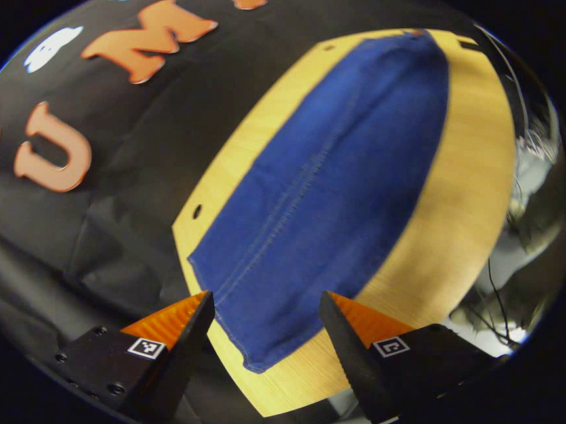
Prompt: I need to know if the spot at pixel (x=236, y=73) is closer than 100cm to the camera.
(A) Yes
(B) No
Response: A

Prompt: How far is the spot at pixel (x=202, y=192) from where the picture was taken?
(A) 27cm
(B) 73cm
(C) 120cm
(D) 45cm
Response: B

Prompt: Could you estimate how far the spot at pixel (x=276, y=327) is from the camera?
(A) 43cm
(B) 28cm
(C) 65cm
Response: B

